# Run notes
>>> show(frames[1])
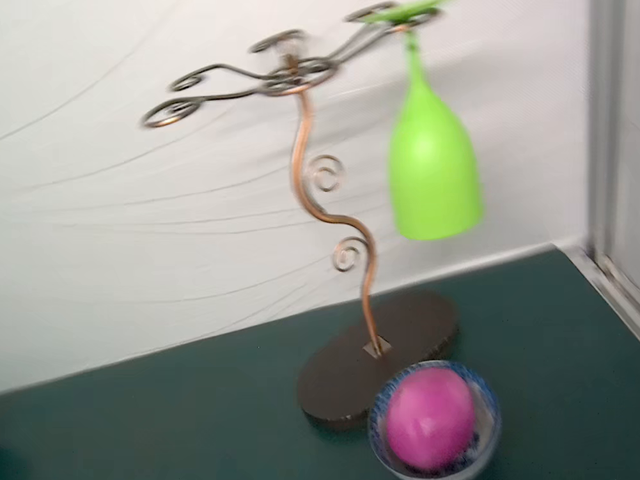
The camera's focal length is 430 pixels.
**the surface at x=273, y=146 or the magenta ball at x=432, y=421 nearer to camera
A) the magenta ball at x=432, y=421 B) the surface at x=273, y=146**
A

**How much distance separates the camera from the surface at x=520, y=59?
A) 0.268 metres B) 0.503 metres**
B

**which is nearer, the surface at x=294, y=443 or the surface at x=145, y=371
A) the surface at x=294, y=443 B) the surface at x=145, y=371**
A

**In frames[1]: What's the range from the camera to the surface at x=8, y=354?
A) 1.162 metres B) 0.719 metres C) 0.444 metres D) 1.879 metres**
B

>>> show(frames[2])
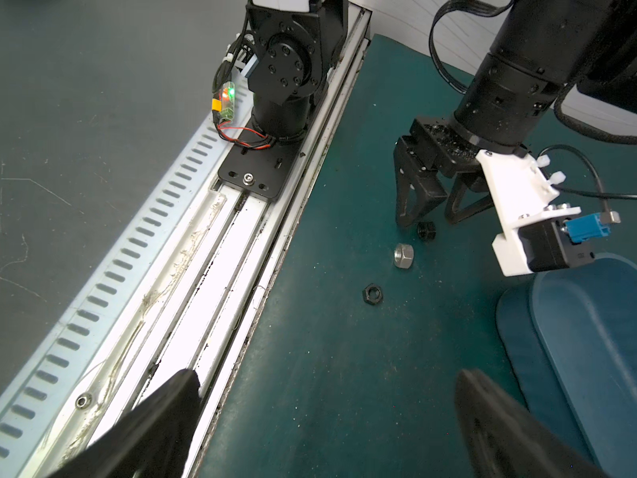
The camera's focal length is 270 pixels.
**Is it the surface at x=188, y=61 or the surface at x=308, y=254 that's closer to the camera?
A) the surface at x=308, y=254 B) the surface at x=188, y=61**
A

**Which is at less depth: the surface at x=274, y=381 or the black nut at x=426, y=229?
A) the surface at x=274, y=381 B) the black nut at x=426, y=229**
A

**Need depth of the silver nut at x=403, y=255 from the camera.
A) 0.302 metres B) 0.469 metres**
A

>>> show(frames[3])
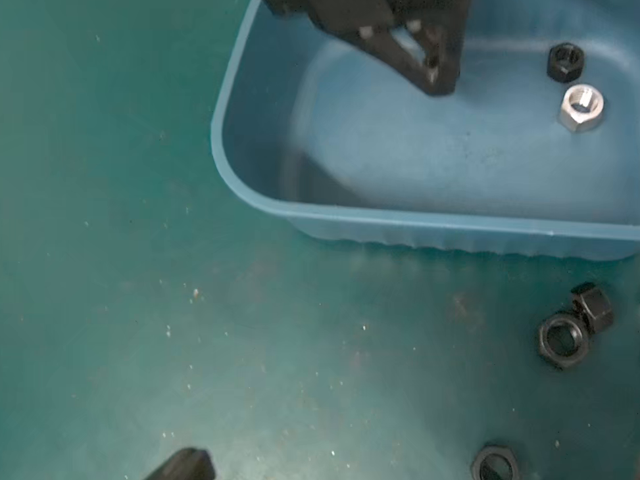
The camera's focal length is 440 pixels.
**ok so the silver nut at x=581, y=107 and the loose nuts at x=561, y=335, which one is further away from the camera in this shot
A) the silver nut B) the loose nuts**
A

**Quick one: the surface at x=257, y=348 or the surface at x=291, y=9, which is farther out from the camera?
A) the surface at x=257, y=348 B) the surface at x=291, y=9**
A

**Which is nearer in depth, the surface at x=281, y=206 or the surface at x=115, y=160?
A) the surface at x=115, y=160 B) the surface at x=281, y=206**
B

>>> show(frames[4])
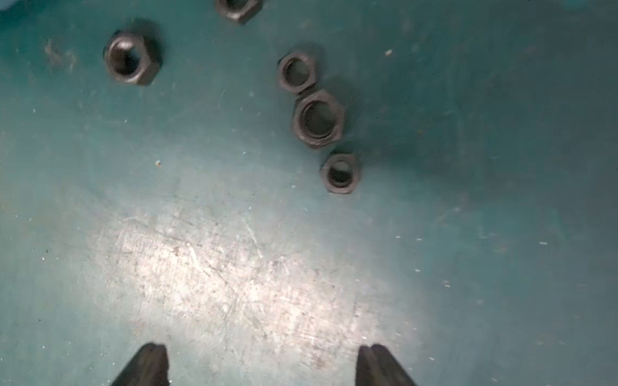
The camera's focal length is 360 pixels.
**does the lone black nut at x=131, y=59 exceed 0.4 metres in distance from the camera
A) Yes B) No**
B

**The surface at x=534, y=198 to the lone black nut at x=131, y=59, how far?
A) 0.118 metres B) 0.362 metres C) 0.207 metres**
C

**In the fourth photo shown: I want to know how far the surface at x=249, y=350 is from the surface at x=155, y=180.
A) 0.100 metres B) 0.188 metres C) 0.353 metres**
A

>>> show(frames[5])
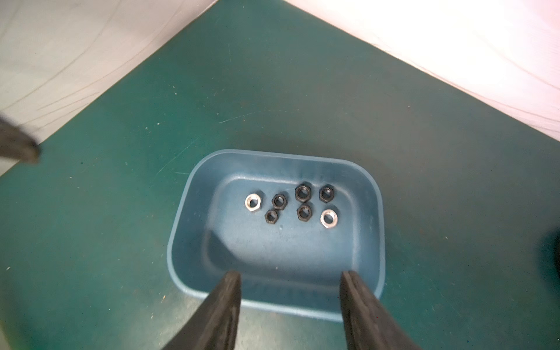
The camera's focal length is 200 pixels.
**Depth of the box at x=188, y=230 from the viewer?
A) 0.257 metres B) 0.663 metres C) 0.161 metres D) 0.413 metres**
A

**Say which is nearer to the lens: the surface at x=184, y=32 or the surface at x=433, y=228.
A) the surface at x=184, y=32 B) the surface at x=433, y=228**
B

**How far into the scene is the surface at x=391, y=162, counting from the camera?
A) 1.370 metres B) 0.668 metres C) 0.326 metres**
C

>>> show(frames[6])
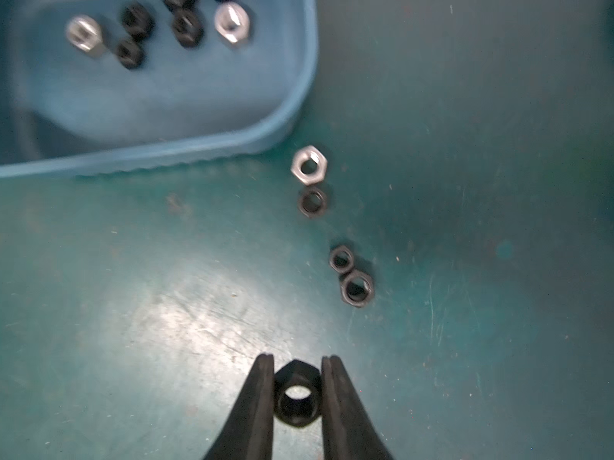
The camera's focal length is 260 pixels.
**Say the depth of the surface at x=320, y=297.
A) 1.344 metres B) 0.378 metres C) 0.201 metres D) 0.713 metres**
C

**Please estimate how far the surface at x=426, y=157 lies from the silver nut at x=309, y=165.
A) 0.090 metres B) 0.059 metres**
A

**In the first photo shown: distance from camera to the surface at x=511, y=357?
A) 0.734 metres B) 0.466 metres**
B

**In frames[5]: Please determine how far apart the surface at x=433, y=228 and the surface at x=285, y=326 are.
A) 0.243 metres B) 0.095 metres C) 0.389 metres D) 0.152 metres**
A

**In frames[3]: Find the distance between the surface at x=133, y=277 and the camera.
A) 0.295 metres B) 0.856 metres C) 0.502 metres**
A

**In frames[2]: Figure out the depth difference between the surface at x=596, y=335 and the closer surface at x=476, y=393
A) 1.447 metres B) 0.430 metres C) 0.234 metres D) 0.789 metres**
C

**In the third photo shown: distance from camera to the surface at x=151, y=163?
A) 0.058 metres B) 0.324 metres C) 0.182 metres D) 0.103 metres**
B

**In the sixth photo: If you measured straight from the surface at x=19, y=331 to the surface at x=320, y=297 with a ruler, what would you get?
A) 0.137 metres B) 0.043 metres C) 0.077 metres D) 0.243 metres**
D

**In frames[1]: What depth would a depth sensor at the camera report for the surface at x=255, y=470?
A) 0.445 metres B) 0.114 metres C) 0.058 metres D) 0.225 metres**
A

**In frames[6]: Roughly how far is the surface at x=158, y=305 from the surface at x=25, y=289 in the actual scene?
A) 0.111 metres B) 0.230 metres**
A

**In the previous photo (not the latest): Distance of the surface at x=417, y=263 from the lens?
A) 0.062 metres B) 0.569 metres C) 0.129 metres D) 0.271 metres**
D

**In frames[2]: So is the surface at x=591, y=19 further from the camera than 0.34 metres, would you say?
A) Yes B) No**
B

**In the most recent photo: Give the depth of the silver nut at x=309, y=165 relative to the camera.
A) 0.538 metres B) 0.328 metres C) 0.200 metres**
C

